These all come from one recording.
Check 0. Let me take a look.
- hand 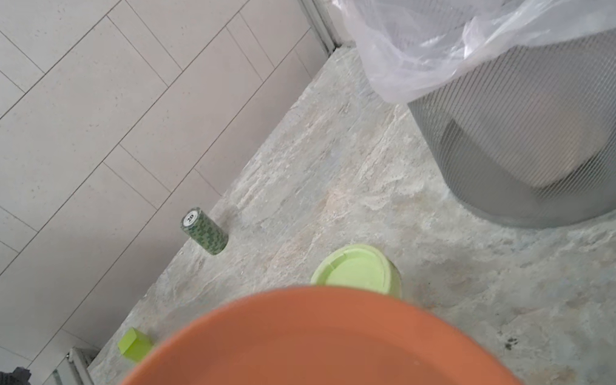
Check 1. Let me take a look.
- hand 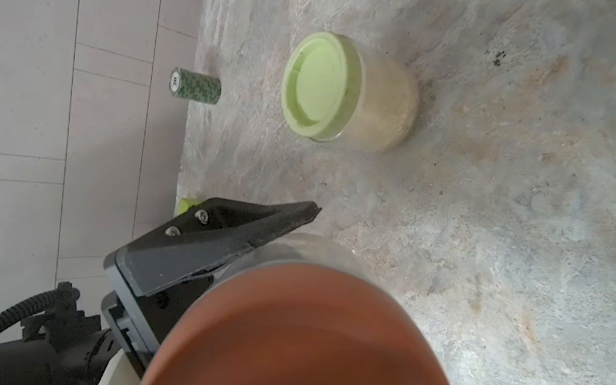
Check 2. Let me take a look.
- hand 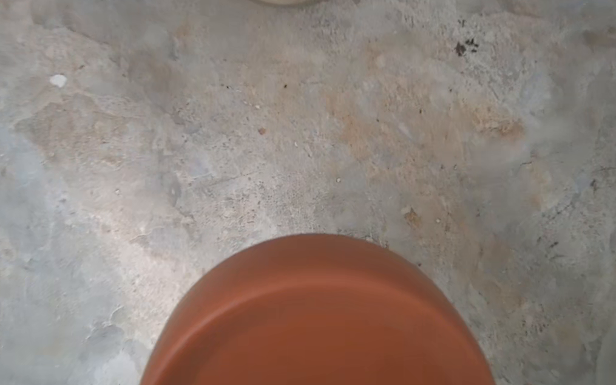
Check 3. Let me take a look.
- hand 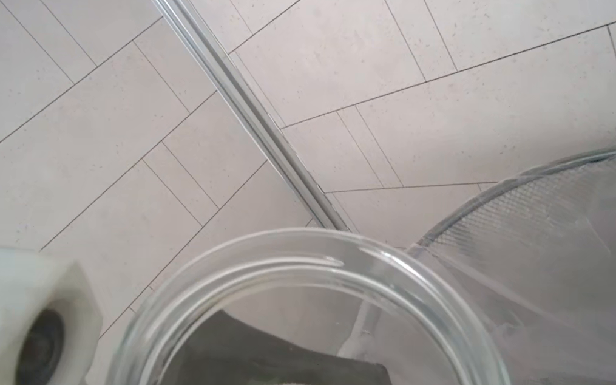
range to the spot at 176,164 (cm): 62.2
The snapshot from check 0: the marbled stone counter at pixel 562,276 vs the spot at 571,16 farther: marbled stone counter at pixel 562,276
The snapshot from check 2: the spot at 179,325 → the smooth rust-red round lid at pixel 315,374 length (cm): 2.8
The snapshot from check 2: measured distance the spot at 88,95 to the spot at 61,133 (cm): 2.4
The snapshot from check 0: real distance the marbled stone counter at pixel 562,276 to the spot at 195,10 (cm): 66.0
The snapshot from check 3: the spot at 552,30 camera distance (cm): 31.5
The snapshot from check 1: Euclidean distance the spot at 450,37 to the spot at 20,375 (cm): 38.8
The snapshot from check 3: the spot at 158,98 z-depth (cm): 60.9
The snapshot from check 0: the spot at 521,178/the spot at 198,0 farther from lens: spot at 198,0
